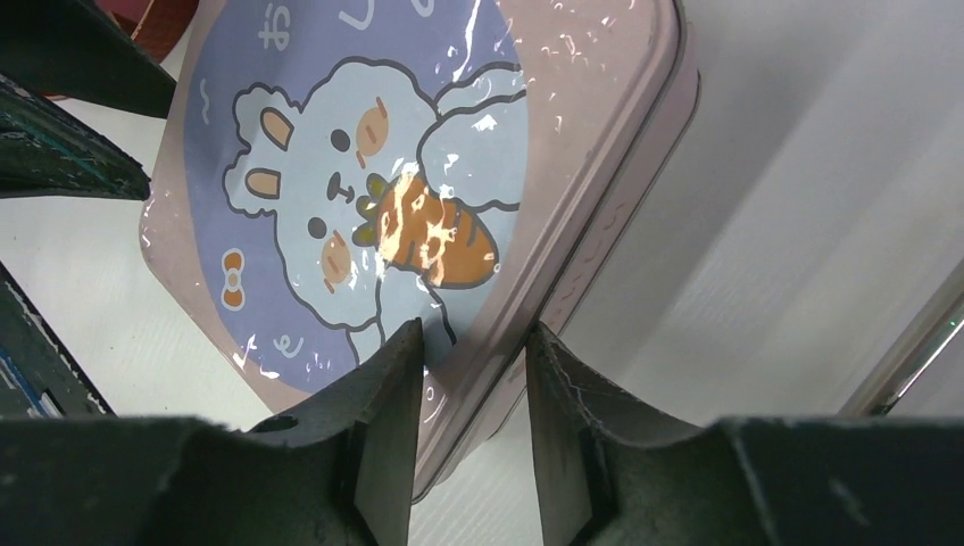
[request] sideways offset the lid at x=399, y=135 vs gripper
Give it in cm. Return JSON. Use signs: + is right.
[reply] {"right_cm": -2.3}
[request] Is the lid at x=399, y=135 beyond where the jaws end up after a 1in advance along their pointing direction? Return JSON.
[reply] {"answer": true}
